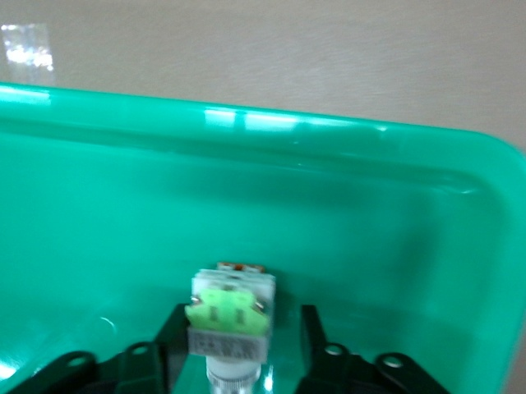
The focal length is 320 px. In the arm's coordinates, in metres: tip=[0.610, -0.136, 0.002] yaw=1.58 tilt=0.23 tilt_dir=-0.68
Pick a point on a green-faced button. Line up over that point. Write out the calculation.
Green-faced button: at (229, 316)
Where the gripper would land: (245, 320)
Error right in the picture ≈ -0.002 m
Error up in the picture ≈ 0.018 m
Picture right, in the arm's axes = (cos(yaw), sin(yaw)) = (cos(1.58), sin(1.58)) = (-0.009, 1.000)
Picture up, in the arm's axes = (-sin(yaw), cos(yaw)) = (-1.000, -0.009)
Move = error right × picture right + error up × picture up = -0.002 × (-0.009, 1.000) + 0.018 × (-1.000, -0.009) = (-0.018, -0.002) m
New position = tip + move = (0.610, -0.136) + (-0.018, -0.002) = (0.592, -0.138) m
Length of the move = √((-0.018)² + (-0.002)²) = 0.018 m
Lined up before moving (within 0.02 m)? 0.018 < 0.02, so yes
